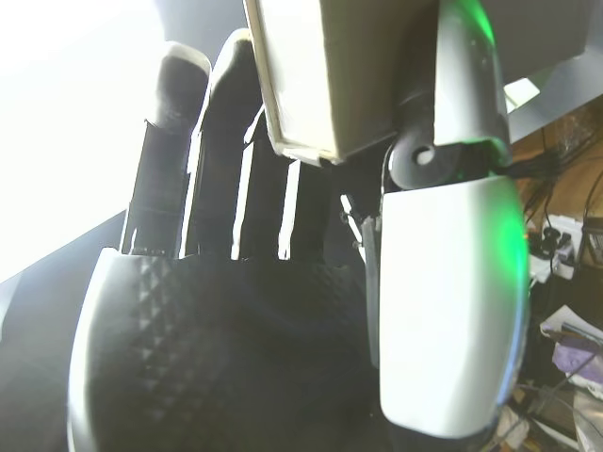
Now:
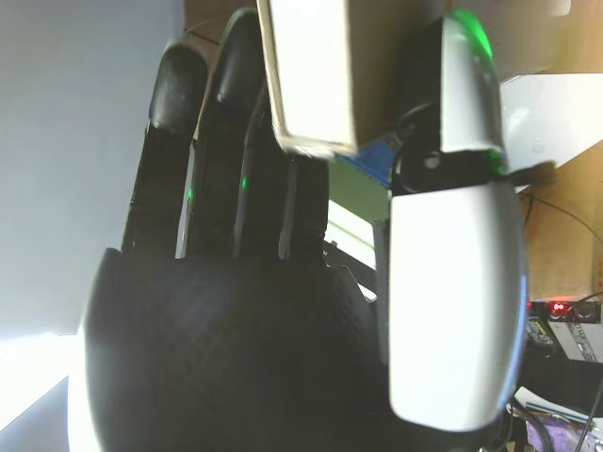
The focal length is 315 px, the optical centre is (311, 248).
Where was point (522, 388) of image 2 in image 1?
[564, 306]
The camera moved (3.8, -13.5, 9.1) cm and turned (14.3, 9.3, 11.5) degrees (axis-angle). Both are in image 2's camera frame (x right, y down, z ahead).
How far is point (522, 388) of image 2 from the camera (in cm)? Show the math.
Same point in image 1: (564, 306)
Lens distortion: too large to triangulate
Estimated depth ≈ 90.2 cm
